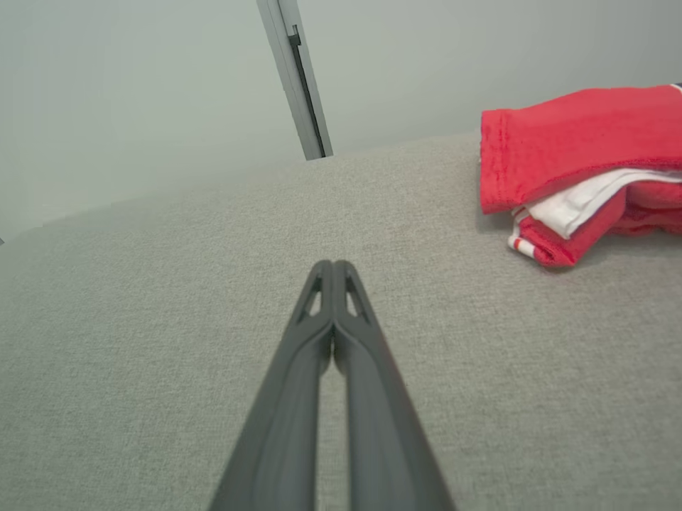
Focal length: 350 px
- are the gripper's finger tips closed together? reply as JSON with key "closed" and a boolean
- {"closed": true}
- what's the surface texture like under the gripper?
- It's a fine, speckled grey texture that looks like woven fabric.
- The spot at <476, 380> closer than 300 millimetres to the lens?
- Yep
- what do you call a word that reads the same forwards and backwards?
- It's called a palindrome, like "level".
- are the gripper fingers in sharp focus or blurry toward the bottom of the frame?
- blurry toward the bottom
